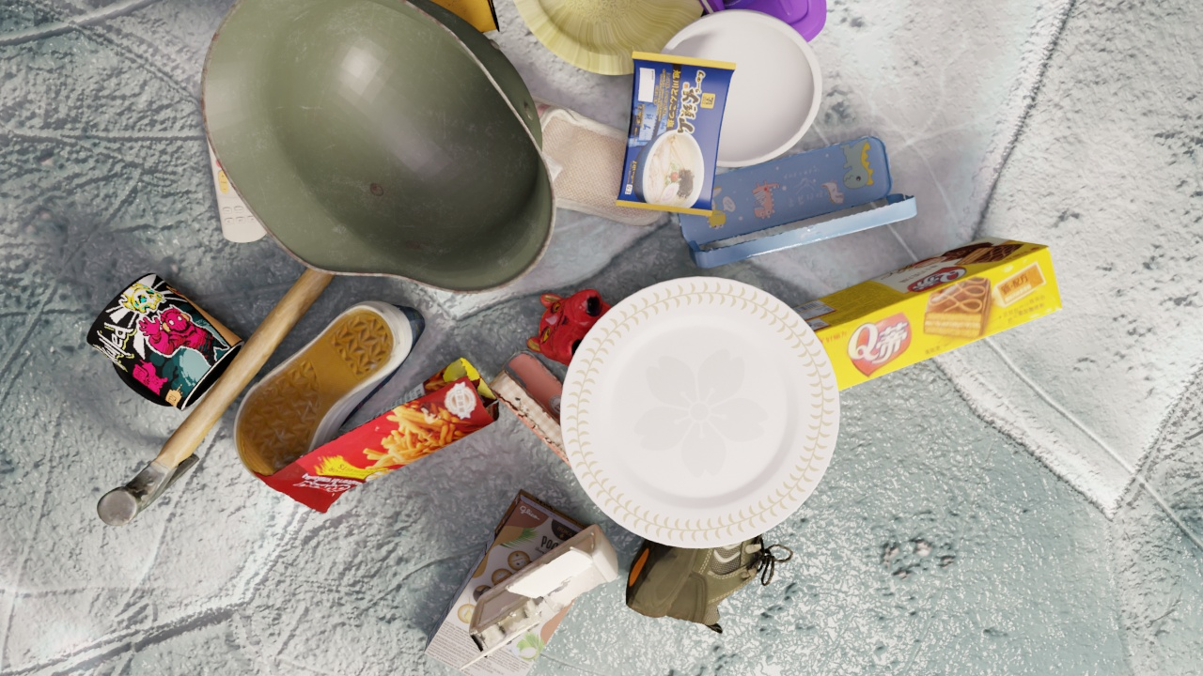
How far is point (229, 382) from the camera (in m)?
0.76
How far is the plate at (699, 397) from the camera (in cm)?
75.7
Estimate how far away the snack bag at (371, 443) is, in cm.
78.9
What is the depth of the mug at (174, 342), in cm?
78.3
